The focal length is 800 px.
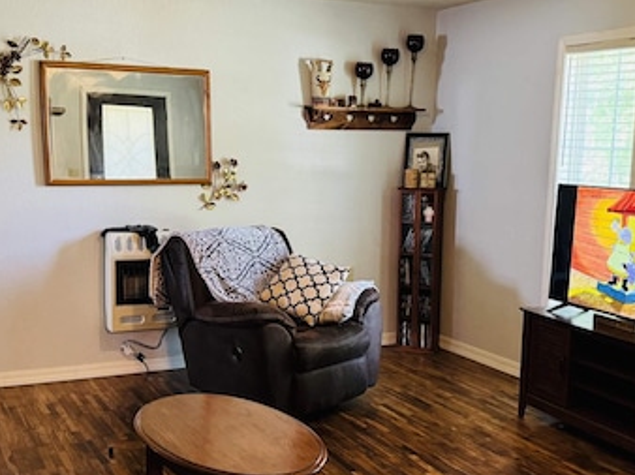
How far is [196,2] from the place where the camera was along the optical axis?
4904 mm

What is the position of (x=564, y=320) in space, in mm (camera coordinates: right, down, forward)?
(1234, 415, 3993)

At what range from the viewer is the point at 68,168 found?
4612mm

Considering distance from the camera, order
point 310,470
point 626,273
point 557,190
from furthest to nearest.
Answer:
point 557,190 → point 626,273 → point 310,470

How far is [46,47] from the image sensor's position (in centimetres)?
450

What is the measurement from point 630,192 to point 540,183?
1.04 m

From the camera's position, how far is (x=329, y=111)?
5288 millimetres

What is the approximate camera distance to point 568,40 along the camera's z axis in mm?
4599

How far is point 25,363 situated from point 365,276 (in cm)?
231

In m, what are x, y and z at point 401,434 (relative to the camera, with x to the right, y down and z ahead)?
(0.42, 0.99, 3.98)

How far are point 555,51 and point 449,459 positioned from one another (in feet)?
8.05

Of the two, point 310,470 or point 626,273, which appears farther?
point 626,273

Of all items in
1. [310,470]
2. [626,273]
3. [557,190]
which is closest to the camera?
[310,470]

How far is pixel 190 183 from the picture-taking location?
497cm

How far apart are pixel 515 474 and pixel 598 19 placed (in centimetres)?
249

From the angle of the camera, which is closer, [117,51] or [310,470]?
[310,470]

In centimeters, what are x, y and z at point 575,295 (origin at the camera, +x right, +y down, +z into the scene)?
(132, 30, 410)

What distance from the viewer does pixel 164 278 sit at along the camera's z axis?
4500 millimetres

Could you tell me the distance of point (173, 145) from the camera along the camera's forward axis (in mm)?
4901

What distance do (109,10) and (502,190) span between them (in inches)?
103

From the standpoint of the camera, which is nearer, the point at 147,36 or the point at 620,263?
the point at 620,263

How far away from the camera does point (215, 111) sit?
5.02 m

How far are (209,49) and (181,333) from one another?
1767mm
